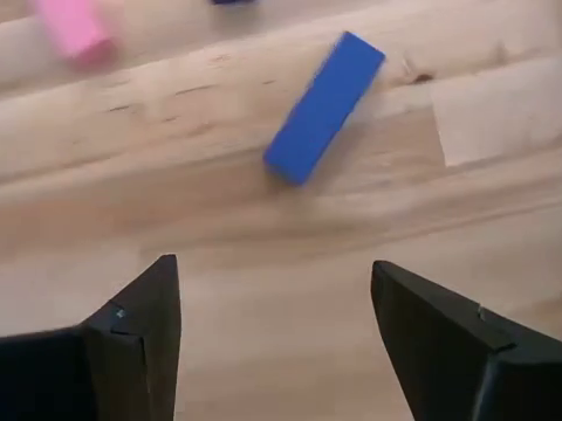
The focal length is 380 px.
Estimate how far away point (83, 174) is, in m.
0.21
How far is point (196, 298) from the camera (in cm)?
20.7
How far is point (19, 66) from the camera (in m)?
0.21
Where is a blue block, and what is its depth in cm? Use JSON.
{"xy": [347, 74], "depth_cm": 18.6}
